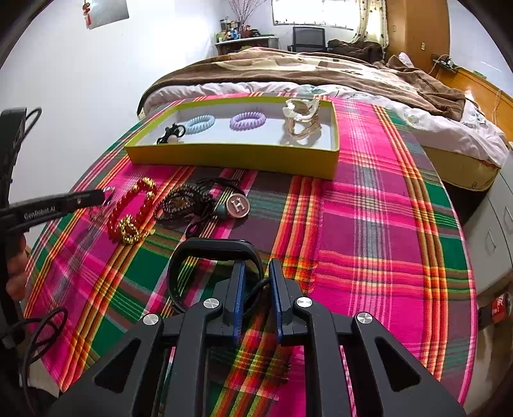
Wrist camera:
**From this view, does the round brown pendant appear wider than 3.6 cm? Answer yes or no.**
No

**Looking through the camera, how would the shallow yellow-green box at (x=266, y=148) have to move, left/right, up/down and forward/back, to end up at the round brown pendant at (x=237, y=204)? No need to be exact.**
Left 2 cm; down 5 cm; back 2 cm

